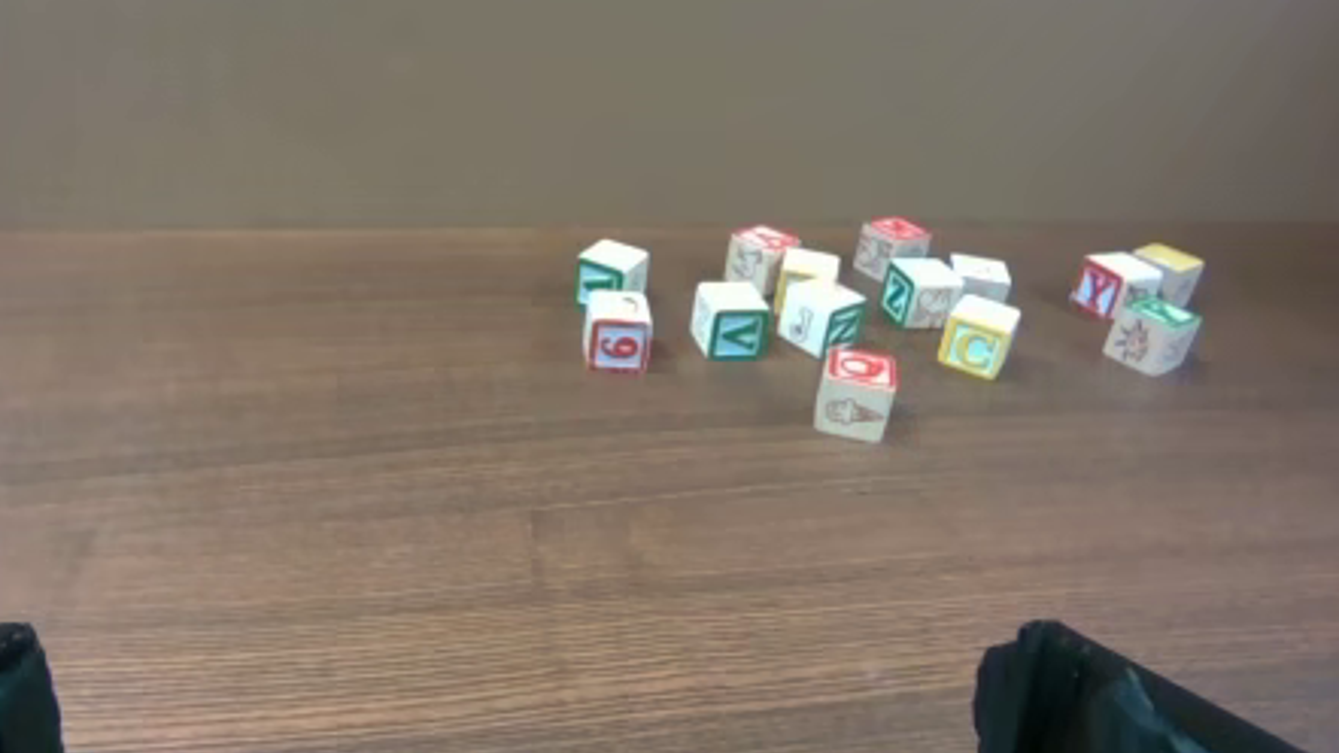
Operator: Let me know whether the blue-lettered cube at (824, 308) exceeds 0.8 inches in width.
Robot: yes
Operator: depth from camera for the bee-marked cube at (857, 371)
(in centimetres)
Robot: 44.4 centimetres
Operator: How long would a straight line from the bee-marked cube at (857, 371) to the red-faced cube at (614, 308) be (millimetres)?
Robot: 118 millimetres
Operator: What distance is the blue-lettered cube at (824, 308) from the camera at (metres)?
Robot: 0.508 metres
